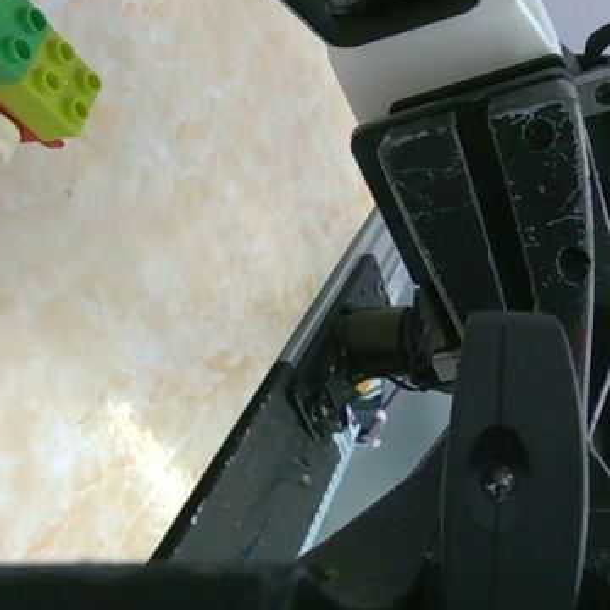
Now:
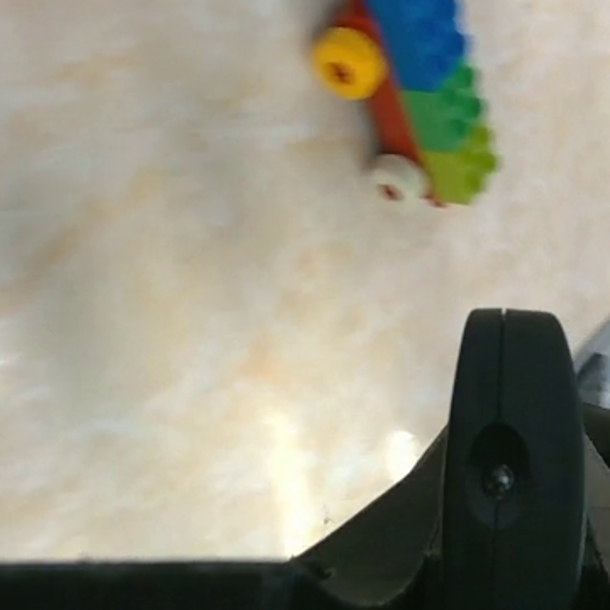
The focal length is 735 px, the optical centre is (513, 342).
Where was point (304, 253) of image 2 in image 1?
out of view
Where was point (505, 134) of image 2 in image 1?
[130, 47]
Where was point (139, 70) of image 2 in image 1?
out of view
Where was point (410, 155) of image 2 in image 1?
out of view
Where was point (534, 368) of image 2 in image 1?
on the gripper
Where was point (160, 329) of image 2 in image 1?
out of view
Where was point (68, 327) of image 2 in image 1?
out of view
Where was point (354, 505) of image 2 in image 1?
[94, 490]
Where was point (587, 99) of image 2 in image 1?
out of view
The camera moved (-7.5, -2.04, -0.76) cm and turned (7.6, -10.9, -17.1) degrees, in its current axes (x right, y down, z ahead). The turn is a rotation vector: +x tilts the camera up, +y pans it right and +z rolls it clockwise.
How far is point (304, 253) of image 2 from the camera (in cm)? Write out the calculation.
Match in image 1: out of view, so can't triangulate
Depth ~ 32.8 cm
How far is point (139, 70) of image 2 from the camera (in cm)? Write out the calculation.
Match in image 1: out of view, so can't triangulate
Depth ~ 23.8 cm
